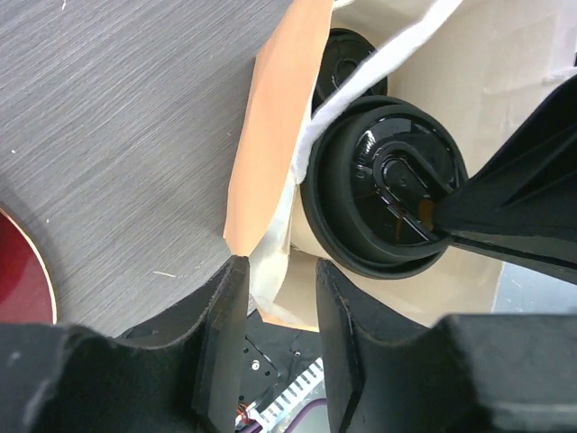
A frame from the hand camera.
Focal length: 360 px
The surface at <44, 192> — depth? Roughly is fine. It's roughly 35 cm from the lens.
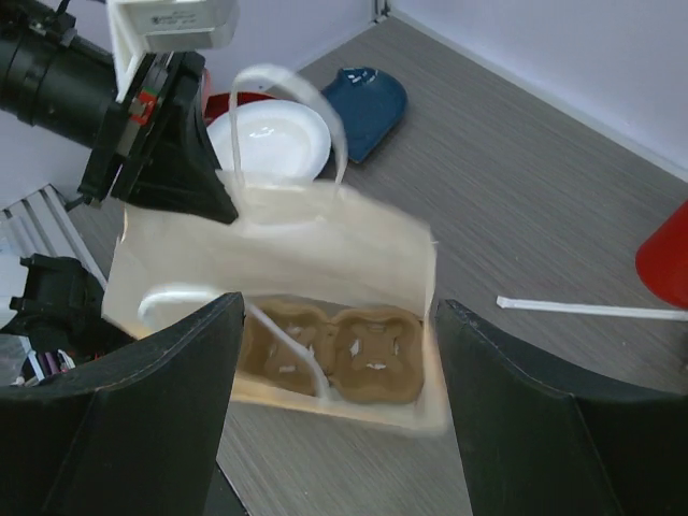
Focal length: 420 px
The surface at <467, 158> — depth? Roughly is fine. It's roughly 64 cm from the lens.
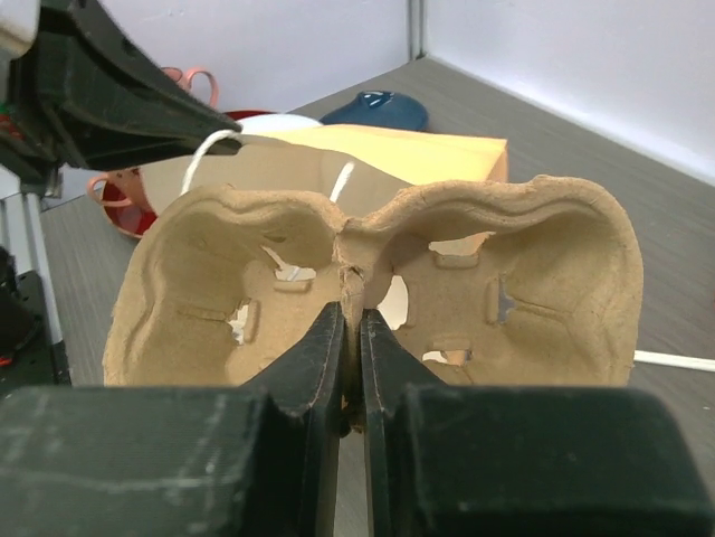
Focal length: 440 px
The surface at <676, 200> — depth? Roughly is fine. It's roughly 50 cm from the lens.
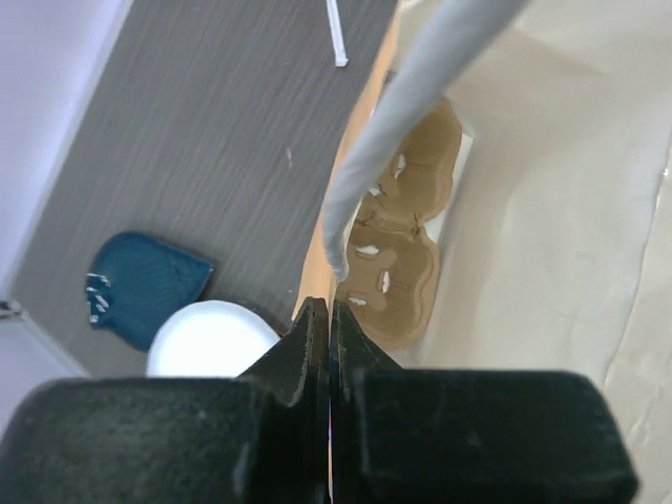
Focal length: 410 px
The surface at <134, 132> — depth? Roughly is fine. It's roughly 57 cm from the lens.
